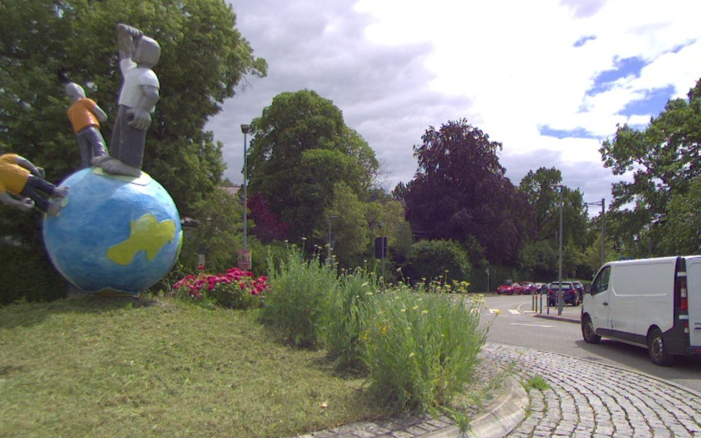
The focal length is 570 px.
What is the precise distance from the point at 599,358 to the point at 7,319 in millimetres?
9148

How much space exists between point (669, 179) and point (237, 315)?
3250cm

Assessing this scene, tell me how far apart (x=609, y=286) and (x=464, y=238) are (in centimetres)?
5522

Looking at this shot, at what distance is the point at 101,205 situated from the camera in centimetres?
771

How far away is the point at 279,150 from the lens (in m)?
44.2

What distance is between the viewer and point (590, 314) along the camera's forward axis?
13261mm

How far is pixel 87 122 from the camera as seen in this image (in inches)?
352

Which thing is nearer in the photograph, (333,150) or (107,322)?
(107,322)

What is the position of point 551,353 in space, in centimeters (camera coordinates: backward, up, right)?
(-1074, -250, 391)

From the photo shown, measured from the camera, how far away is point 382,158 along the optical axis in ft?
155

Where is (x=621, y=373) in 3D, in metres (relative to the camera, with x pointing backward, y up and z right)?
(-8.42, -2.28, 4.17)

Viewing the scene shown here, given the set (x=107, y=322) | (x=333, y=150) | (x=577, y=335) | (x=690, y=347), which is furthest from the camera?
(x=333, y=150)

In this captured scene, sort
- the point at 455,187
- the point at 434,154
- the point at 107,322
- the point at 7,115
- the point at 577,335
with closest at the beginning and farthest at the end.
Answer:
the point at 107,322, the point at 577,335, the point at 7,115, the point at 455,187, the point at 434,154

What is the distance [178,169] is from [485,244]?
160ft

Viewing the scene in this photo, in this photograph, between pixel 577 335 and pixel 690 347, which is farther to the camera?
pixel 577 335

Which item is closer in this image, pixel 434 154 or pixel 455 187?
pixel 455 187

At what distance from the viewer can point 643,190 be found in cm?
3865

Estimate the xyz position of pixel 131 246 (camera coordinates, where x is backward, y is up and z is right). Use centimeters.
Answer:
(-788, -36, -295)

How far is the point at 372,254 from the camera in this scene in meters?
48.2

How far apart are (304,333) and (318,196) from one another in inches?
1351

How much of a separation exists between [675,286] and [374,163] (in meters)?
41.1

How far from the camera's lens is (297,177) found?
43.5m

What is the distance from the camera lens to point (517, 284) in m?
65.9
